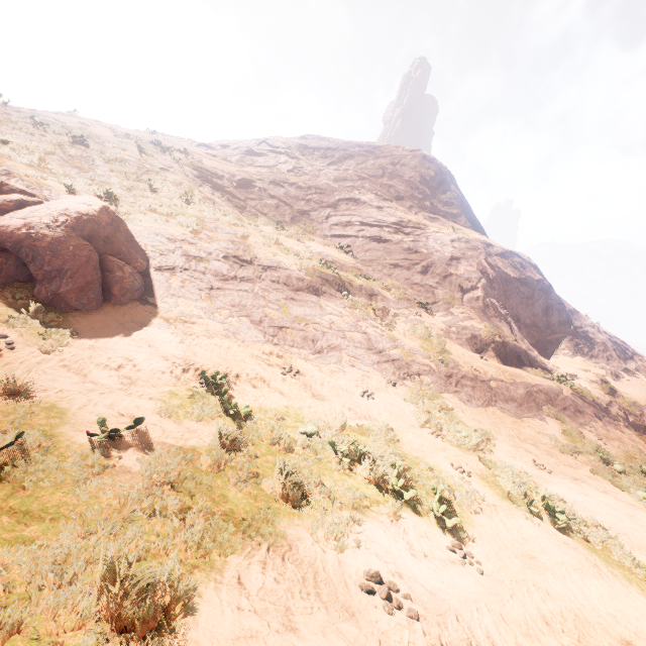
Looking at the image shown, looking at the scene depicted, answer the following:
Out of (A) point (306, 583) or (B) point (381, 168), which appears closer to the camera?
(A) point (306, 583)

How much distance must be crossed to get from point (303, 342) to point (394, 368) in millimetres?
3855

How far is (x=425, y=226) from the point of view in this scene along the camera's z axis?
27359mm

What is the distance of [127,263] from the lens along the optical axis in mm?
10633

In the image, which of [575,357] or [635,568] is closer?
[635,568]

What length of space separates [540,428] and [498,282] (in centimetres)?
1371

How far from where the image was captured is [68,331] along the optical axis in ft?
25.4

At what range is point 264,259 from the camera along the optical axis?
14469mm

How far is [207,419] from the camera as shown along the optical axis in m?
6.82

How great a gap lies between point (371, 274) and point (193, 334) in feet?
42.9

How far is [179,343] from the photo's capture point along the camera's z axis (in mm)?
9219

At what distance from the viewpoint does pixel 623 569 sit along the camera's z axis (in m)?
6.34

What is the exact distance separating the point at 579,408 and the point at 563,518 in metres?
11.3

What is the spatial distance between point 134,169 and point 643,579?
23.7m

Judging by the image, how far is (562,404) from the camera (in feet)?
50.4

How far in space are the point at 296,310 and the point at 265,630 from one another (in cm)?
1076

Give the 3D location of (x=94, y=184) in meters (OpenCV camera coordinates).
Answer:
(-10.21, -6.20, 14.43)

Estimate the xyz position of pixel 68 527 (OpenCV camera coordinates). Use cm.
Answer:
(-260, 208, 329)

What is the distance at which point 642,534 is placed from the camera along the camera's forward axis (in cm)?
799

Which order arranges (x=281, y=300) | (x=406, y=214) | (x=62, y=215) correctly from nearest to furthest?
1. (x=62, y=215)
2. (x=281, y=300)
3. (x=406, y=214)

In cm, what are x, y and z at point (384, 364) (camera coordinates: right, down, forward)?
(243, 167, 1288)

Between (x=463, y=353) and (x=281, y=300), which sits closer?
(x=281, y=300)

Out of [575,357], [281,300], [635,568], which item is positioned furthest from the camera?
[575,357]
